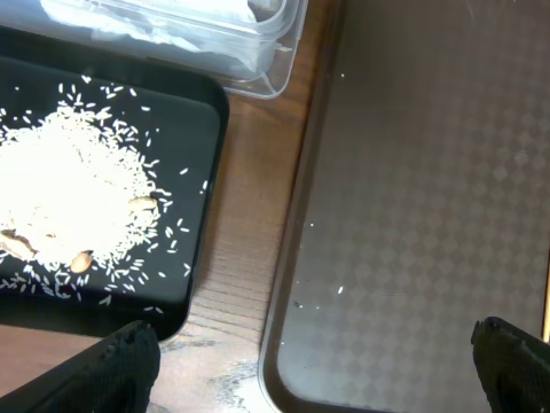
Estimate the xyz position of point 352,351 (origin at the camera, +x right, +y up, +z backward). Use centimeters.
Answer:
(6.4, -11.9, -29.9)

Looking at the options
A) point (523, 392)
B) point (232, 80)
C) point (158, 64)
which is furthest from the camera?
point (232, 80)

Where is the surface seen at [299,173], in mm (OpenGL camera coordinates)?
(21, 26, -300)

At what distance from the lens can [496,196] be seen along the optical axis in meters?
0.308

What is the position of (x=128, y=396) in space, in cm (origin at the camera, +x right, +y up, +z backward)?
(-3.3, -4.3, -8.7)

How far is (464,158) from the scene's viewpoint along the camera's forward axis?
30.8 centimetres

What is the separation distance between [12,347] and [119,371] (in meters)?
0.270

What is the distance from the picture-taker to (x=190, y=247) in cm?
29.6

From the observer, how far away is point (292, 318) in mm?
298

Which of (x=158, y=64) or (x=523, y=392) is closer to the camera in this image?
(x=523, y=392)

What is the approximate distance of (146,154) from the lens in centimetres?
29.6

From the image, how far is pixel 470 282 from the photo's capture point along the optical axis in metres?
0.305

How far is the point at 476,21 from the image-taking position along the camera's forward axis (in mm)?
311

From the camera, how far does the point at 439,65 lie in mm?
308

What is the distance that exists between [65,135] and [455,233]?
32.0 centimetres

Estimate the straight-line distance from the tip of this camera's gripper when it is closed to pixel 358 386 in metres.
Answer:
0.241

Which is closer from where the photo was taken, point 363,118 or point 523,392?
point 523,392

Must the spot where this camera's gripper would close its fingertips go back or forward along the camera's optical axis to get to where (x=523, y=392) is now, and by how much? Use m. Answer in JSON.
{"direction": "back", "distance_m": 0.023}

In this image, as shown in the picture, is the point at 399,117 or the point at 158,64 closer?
the point at 158,64

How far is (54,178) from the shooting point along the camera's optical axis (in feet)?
0.960

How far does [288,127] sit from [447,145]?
13.8 centimetres

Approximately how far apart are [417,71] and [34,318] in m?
0.352

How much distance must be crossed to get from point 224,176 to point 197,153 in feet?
0.088

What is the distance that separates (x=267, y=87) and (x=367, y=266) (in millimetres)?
166

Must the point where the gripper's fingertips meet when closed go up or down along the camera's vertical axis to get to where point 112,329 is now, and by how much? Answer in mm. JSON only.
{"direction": "down", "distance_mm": 55}

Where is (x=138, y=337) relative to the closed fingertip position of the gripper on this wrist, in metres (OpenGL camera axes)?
(-0.041, 0.003, 0.005)

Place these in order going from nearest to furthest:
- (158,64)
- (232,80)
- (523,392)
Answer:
(523,392)
(158,64)
(232,80)
